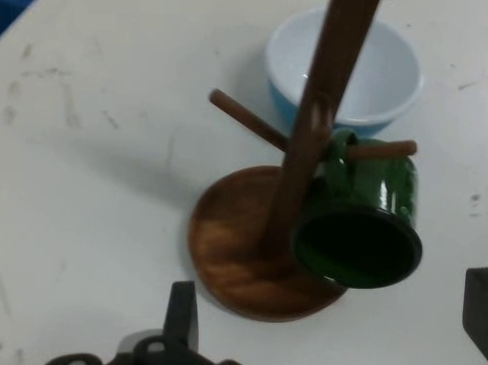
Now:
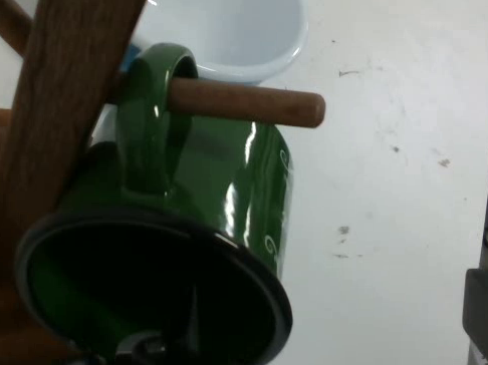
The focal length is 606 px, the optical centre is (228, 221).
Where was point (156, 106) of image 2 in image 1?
[341, 159]
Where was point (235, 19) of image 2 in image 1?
[375, 76]
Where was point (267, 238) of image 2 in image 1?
[403, 207]
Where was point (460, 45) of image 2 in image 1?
out of view
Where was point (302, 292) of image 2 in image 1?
[449, 242]
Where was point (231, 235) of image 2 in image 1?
[385, 209]
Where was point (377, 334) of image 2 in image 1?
out of view
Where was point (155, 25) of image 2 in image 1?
hidden
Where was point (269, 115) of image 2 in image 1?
[392, 153]
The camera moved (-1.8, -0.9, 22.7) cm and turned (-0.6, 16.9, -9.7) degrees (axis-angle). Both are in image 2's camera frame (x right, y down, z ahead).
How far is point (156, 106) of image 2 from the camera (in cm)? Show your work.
In image 1: (341, 159)
Lens distortion: small
With the camera's turn undone = (341, 159) rotated by (0.6, -16.9, 9.7) degrees = (171, 158)
Disparity in y = 158 - 106 = 52 px
Pixels from centre = 158 - 221 = -63 px
Depth = (focal length * move down - pixels from centre * move ahead) / disparity = (606 * (-0.9) - (-63) * 22.7) / 52 = (-545.4 - (-1430.1)) / 52 = 884.7 / 52 = 17.0 cm
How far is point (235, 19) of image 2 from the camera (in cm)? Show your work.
In image 1: (375, 76)
Lens distortion: small
With the camera's turn undone = (375, 76) rotated by (0.6, -16.9, 9.7) degrees = (216, 85)
Disparity in y = 85 - 19 = 66 px
Pixels from centre = 85 - 221 = -136 px
Depth = (focal length * move down - pixels from centre * move ahead) / disparity = (606 * (-0.9) - (-136) * 22.7) / 66 = (-545.4 - (-3087.2)) / 66 = 2541.8 / 66 = 38.5 cm
